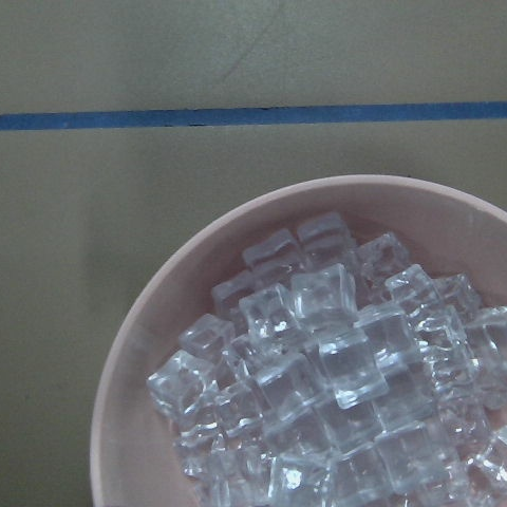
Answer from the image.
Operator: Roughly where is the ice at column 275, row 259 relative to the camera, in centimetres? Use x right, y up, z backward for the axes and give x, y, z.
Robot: [2.0, -0.3, -22.4]
